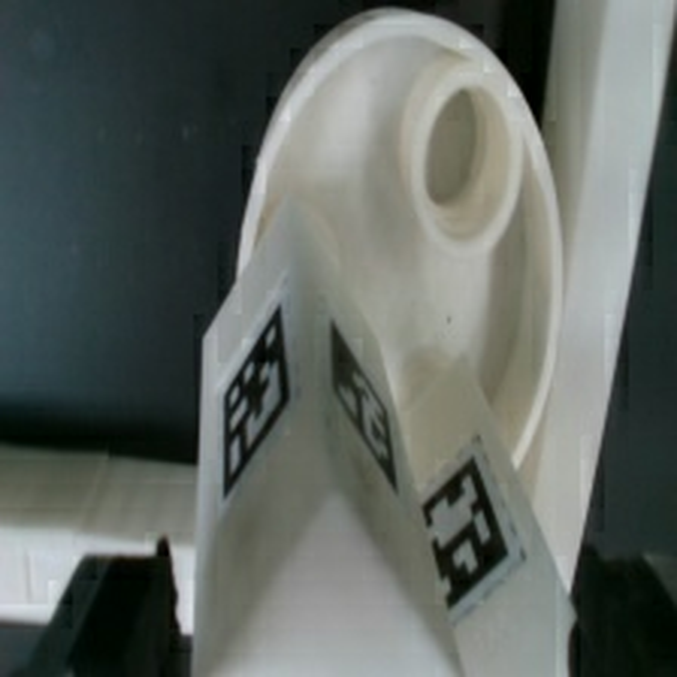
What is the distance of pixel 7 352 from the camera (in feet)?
0.57

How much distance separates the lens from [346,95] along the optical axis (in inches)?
5.99

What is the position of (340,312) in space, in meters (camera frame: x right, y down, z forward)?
(-0.001, -0.003, 0.116)

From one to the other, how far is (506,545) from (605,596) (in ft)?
0.15

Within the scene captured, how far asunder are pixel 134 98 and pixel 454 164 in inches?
4.26

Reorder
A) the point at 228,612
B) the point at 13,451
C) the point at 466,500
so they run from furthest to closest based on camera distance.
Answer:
the point at 13,451, the point at 466,500, the point at 228,612

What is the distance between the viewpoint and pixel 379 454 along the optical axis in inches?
3.81

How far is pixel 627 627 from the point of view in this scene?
6.9 centimetres

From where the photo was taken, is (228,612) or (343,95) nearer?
(228,612)

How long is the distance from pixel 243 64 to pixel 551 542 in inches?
5.56

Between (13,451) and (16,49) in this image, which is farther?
(13,451)

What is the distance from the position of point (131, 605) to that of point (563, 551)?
0.15 m

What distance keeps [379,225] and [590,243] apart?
0.07 metres

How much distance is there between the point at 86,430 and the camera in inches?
7.16

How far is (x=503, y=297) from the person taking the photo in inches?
6.74

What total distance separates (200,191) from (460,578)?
111 millimetres

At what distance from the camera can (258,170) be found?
0.14 meters

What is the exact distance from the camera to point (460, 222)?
6.06 inches

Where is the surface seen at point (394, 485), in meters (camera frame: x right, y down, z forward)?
(0.010, 0.017, 0.097)

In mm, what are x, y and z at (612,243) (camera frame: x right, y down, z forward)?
(83, -16, 148)

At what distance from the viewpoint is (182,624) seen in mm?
165

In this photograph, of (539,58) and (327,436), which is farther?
(539,58)

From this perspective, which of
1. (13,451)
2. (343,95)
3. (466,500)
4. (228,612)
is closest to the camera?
(228,612)
